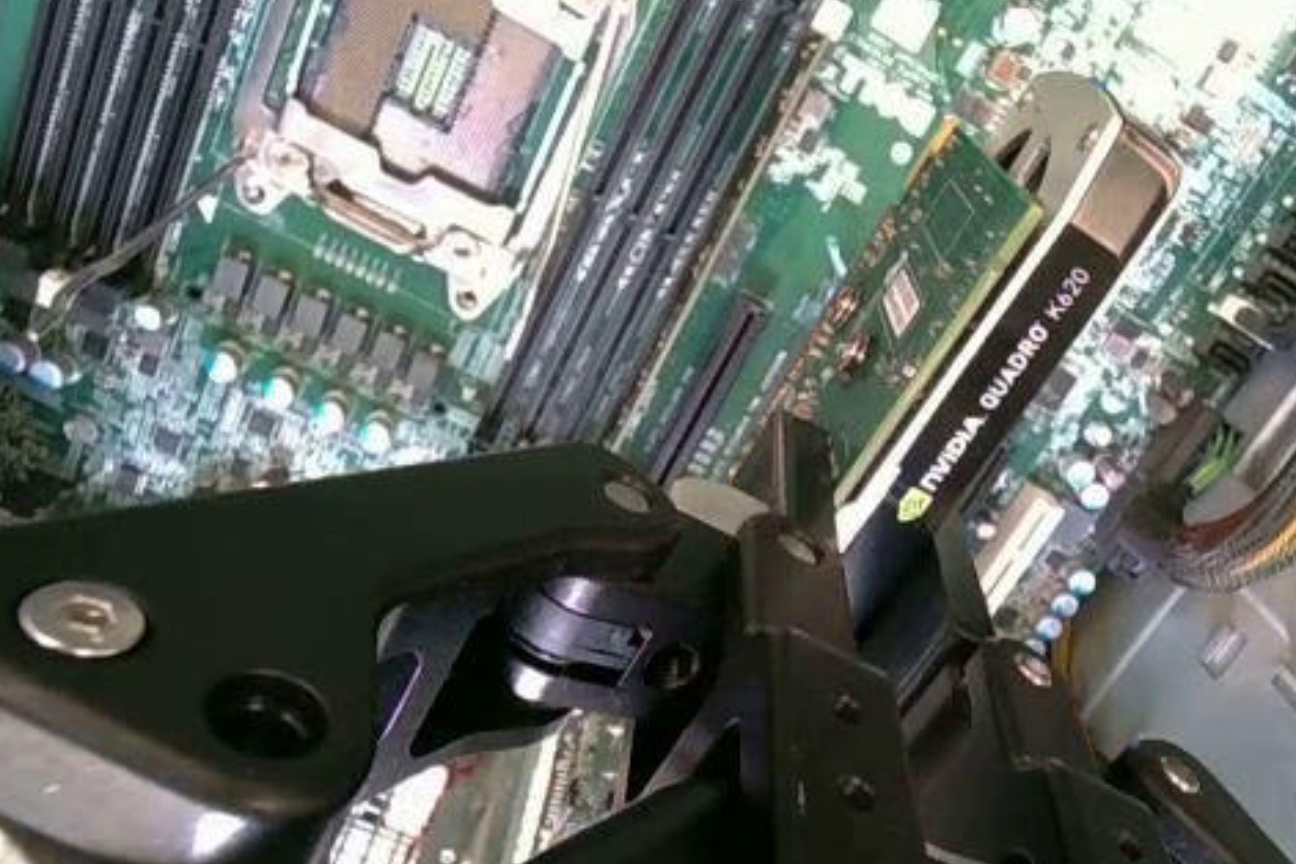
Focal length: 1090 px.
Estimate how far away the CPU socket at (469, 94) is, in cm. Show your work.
Actual size ≈ 7.1 cm
Edge pixels: (293, 27), (583, 138)
Size in the image = √((583 − 293)² + (138 − 27)²) = 311 px
Depth = focal length × actual size / size in the image = 1090 × 7.1 / 311 = 24.9 cm
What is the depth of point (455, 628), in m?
0.095
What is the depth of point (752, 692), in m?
0.092
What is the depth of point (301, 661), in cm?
7.1
